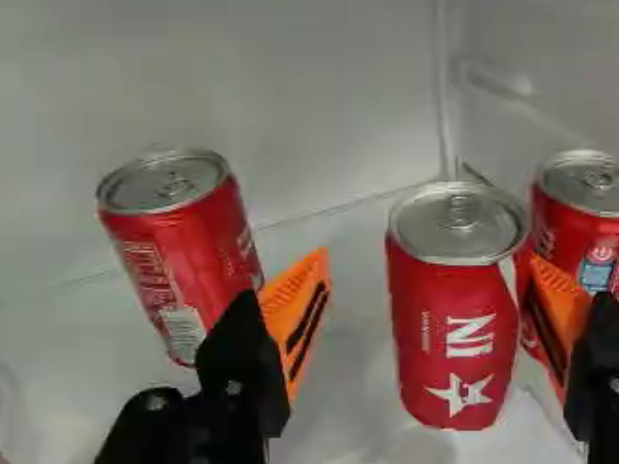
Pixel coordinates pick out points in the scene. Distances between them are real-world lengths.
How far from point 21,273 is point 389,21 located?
31.4cm

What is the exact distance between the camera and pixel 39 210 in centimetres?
34.5

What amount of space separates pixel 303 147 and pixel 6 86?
180 millimetres

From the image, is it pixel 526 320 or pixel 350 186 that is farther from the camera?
pixel 350 186

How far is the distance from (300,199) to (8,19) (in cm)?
20.9

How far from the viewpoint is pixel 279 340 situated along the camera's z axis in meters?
0.147

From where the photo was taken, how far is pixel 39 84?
0.306 m

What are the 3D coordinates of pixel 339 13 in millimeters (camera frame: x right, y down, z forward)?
(21, -159, 316)

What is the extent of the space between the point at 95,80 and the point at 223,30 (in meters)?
0.084

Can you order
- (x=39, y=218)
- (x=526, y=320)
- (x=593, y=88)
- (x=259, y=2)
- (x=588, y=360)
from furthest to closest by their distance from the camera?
1. (x=39, y=218)
2. (x=259, y=2)
3. (x=593, y=88)
4. (x=526, y=320)
5. (x=588, y=360)

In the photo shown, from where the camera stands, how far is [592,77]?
0.209 metres

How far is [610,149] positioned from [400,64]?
0.184 metres

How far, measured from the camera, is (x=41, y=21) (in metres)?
0.290

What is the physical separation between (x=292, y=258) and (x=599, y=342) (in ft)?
0.930

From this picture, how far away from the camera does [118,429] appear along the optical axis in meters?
0.131

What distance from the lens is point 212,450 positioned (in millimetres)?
119

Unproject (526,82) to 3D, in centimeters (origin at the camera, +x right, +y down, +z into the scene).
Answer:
(14.0, -9.8, 26.1)

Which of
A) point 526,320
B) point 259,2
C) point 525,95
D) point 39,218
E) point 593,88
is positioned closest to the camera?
point 526,320

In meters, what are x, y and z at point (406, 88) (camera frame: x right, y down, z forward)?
(0.078, -0.119, 0.352)

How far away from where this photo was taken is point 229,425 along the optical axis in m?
0.123

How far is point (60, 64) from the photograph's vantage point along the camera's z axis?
302 mm

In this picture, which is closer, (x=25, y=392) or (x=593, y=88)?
(x=593, y=88)

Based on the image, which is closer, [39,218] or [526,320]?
[526,320]
